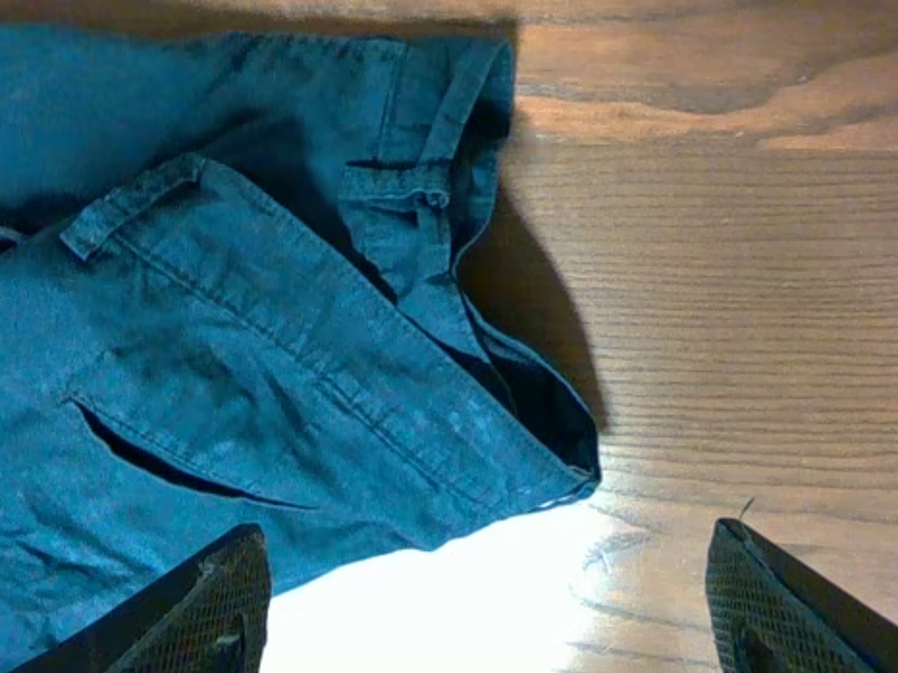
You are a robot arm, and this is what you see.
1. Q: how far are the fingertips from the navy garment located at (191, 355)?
~7.6 inches
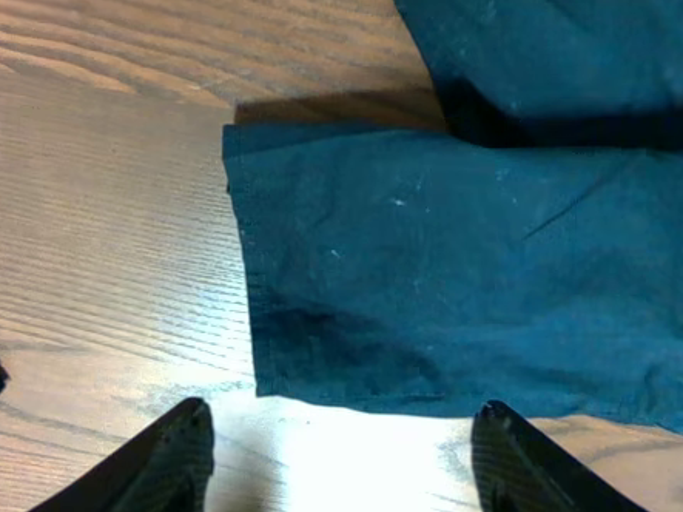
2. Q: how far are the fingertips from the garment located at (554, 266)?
~9.3 inches
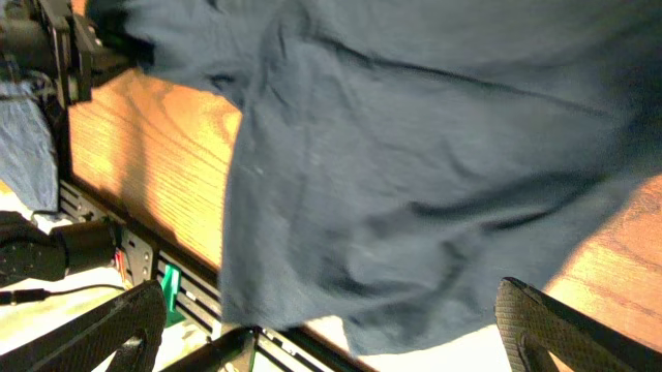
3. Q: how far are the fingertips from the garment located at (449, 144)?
~6.6 inches
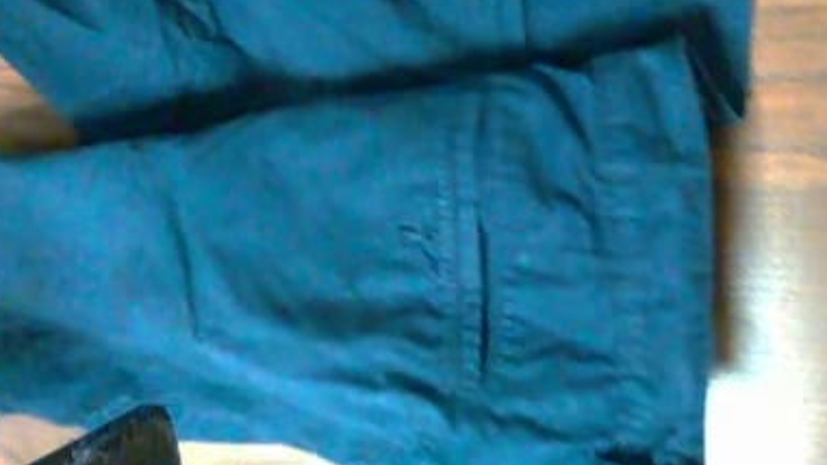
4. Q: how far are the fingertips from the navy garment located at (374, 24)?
~11.2 inches
